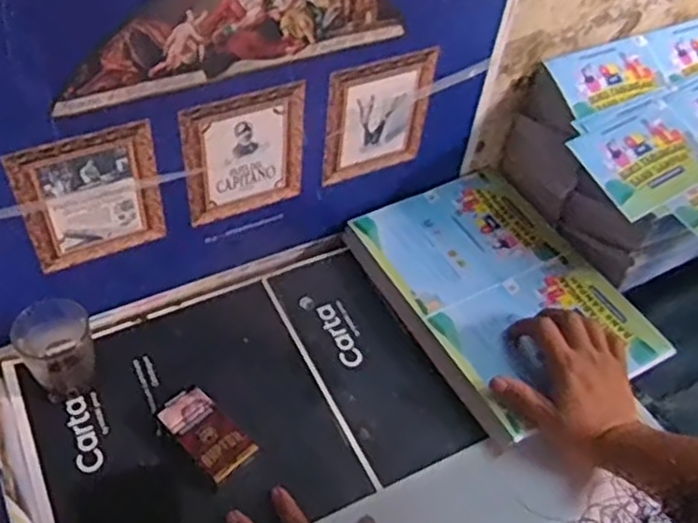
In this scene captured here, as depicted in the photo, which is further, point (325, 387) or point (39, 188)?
point (325, 387)

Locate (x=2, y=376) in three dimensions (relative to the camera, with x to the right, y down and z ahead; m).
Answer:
(-0.336, 0.112, 0.675)

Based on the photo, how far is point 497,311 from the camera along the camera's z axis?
0.75 metres

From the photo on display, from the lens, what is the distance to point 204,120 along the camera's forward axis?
2.066ft

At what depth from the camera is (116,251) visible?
2.253ft

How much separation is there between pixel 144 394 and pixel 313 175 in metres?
0.28

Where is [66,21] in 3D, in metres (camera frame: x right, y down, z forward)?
(-0.205, -0.174, 0.506)

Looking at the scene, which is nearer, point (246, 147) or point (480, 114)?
point (246, 147)

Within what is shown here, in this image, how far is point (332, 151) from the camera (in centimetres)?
73.0

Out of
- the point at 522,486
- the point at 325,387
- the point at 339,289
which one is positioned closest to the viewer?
the point at 522,486

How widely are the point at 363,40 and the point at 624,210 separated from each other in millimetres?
309

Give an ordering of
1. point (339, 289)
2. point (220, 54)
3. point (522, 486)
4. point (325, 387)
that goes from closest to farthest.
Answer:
point (220, 54)
point (522, 486)
point (325, 387)
point (339, 289)

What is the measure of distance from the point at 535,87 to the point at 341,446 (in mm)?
445

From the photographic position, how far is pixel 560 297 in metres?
0.76

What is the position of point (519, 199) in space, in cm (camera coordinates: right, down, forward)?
(20.3, -7.4, 85.3)

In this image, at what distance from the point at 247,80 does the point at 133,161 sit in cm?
12.3

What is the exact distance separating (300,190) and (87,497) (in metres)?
0.36

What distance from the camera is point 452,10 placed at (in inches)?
26.64

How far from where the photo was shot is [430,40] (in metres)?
0.69

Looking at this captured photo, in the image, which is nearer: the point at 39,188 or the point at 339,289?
the point at 39,188

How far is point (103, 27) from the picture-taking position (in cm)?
52.1

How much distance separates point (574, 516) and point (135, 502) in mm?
383

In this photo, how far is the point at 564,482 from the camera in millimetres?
643
